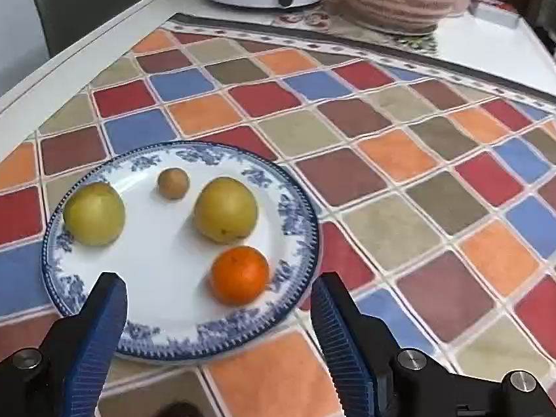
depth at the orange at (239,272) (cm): 25
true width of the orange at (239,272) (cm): 4
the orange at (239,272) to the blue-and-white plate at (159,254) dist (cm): 8
